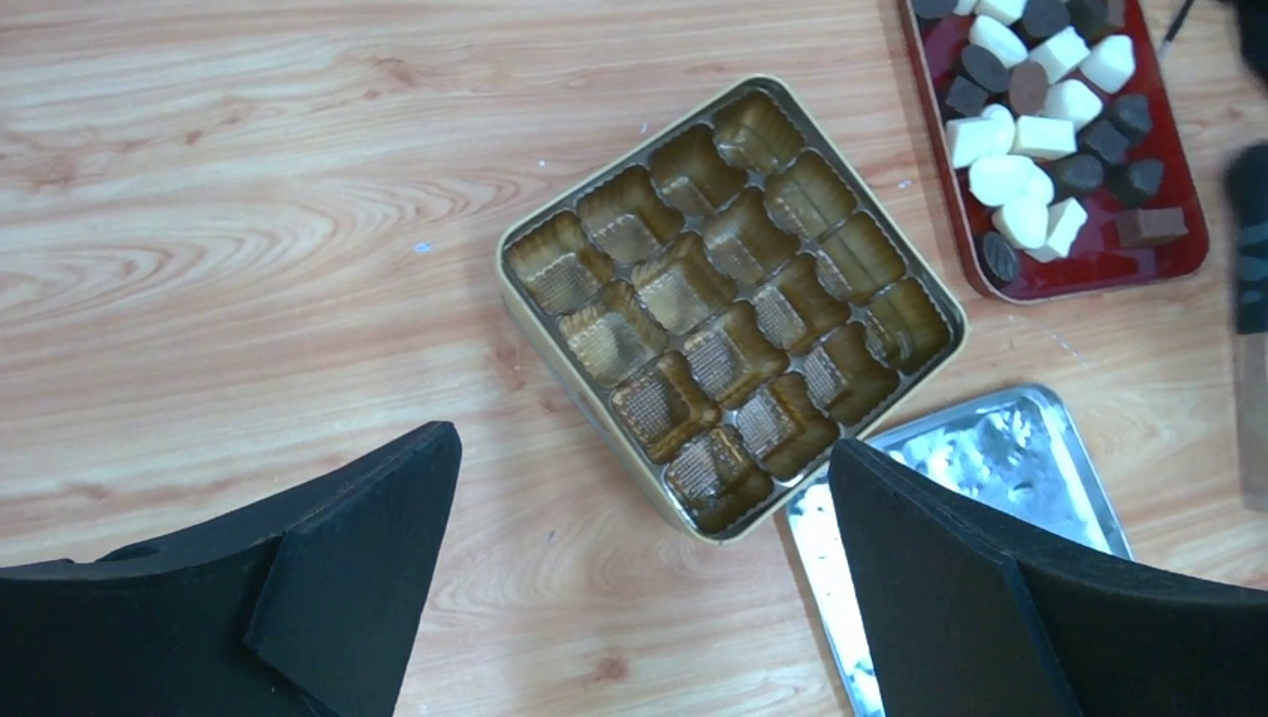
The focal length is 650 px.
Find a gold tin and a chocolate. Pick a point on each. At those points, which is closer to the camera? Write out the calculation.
Gold tin: at (737, 314), depth ≈ 33.4 cm
Chocolate: at (1150, 227), depth ≈ 39.9 cm
Depths: 33.4 < 39.9
Closer: gold tin
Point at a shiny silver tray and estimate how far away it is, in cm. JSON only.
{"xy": [996, 447], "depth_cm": 37.9}
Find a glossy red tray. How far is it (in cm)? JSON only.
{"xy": [1102, 268], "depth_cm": 40.8}
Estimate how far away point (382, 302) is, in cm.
34.6
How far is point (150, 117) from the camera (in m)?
0.344
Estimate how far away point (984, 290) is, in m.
0.383
